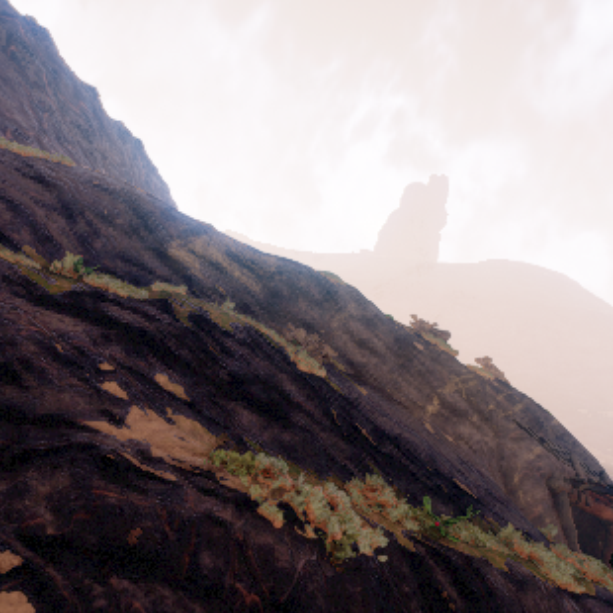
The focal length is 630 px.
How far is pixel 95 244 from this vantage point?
1249 centimetres

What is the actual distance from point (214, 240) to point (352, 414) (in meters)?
6.43

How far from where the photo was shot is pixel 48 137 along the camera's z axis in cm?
2793

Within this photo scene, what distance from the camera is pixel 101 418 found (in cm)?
677

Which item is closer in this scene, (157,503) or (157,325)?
(157,503)

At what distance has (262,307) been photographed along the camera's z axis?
14.6 m

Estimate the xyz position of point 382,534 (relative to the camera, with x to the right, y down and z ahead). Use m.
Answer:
(0.81, 2.58, 7.23)

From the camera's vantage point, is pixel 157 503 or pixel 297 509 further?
pixel 297 509

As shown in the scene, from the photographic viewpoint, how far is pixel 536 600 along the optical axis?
316 inches

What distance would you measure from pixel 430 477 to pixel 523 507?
607cm

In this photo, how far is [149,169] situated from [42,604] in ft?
151

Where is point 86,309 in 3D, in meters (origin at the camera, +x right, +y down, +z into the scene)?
(-3.27, 0.05, 8.96)

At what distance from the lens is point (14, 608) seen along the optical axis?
4209 mm

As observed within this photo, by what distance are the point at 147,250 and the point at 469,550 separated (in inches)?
345

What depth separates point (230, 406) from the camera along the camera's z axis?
8824 mm

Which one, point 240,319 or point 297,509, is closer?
point 297,509

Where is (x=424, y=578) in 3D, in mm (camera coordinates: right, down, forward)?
(1245, 2994, 7103)

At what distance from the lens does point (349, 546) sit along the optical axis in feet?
20.2

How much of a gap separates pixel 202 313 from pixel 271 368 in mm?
1544

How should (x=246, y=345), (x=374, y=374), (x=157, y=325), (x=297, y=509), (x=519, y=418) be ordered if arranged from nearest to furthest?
(x=297, y=509) < (x=157, y=325) < (x=246, y=345) < (x=374, y=374) < (x=519, y=418)

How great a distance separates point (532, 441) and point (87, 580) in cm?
1581

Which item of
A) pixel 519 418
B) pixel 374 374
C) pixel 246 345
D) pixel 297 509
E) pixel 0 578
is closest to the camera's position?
pixel 0 578

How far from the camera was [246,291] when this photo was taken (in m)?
14.7
